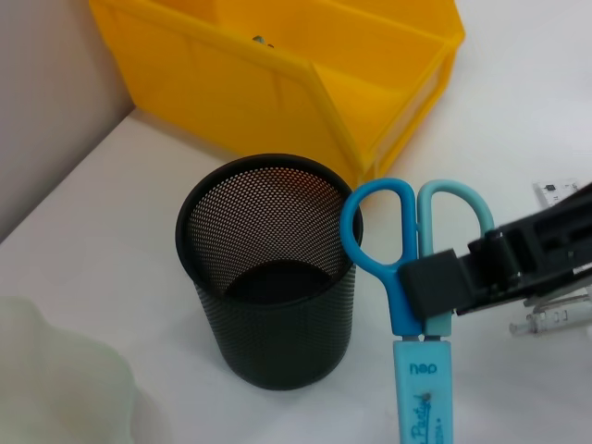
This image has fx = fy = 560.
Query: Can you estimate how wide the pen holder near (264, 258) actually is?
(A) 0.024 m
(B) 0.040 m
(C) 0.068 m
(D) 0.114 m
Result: C
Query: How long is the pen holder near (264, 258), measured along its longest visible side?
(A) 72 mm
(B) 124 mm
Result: B
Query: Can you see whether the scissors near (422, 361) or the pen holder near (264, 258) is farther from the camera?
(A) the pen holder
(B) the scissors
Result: A
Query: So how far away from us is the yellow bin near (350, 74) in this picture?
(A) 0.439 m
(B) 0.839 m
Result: A
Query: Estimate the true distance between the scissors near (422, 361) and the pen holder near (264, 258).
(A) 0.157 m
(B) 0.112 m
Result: A
